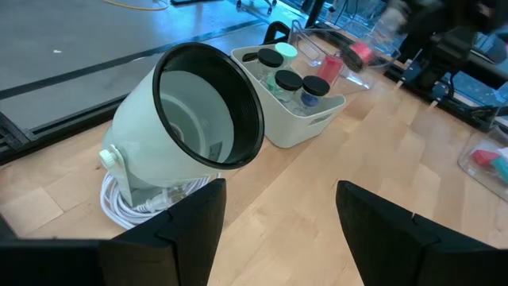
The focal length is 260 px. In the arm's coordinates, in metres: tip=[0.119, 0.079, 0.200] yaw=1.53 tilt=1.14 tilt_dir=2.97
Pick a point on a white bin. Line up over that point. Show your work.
White bin: at (305, 119)
Spot straight below the gripper: below the picture
Offset right in the picture ≈ 0.104 m
Offset up in the picture ≈ 0.234 m
Picture right, in the arm's axes = (cos(yaw), sin(yaw)) = (cos(1.53), sin(1.53)) = (0.041, 0.999)
Picture up, in the arm's axes = (-sin(yaw), cos(yaw)) = (-0.999, 0.041)
Move = offset right × picture right + offset up × picture up = 0.104 × (0.041, 0.999) + 0.234 × (-0.999, 0.041) = (-0.230, 0.113) m
New position = tip + move = (0.119, 0.079) + (-0.230, 0.113) = (-0.111, 0.192) m
Length of the move = √((-0.230)² + 0.113²) = 0.256 m
Lined up before moving (within 0.02 m)? 0.256 ≥ 0.02, so no
